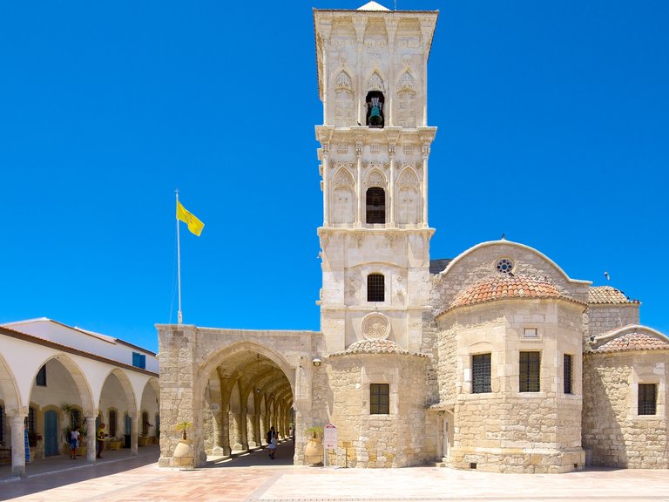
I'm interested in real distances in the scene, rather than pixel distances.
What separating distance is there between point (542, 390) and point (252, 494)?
963cm

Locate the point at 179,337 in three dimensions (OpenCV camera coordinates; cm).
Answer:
(-596, 334, 2272)

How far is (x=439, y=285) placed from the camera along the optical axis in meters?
23.7

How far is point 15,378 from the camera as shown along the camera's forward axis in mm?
18580

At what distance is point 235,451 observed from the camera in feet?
99.8

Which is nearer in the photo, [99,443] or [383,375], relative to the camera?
[383,375]

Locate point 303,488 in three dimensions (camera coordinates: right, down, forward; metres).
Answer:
(-0.83, 6.47, 15.91)

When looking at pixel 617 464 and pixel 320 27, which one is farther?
pixel 320 27

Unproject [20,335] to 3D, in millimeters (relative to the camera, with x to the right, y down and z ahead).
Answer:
(-9859, 2673, 18813)

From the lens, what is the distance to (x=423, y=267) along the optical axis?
79.3ft

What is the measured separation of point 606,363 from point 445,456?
6.68m

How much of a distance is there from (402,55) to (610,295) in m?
14.0

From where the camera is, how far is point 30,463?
24298mm

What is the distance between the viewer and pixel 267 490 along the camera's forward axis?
15.7 metres

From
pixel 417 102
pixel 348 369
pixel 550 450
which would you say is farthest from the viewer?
pixel 417 102

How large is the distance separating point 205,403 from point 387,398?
26.5 ft

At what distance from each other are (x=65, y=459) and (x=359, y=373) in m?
14.4

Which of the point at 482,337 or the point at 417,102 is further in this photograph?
the point at 417,102

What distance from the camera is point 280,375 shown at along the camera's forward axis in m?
34.5

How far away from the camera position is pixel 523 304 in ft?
61.8

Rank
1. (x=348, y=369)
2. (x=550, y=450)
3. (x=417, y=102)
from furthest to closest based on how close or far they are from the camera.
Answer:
(x=417, y=102) → (x=348, y=369) → (x=550, y=450)

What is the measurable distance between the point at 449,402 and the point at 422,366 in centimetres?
170

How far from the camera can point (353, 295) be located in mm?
24209
